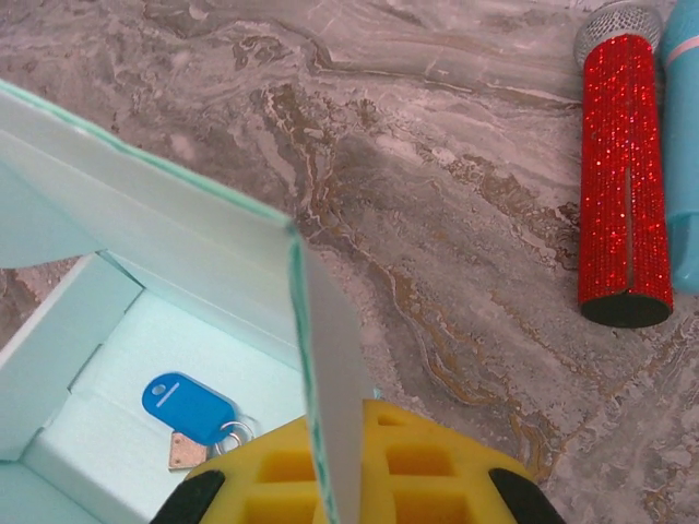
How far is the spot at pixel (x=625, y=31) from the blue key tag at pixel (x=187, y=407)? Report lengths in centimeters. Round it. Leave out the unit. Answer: 34
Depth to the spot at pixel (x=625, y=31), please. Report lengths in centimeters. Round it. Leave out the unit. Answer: 27
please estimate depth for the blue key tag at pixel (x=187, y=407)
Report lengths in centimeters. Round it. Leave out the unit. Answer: 20
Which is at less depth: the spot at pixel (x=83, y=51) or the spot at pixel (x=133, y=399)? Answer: spot at pixel (x=133, y=399)
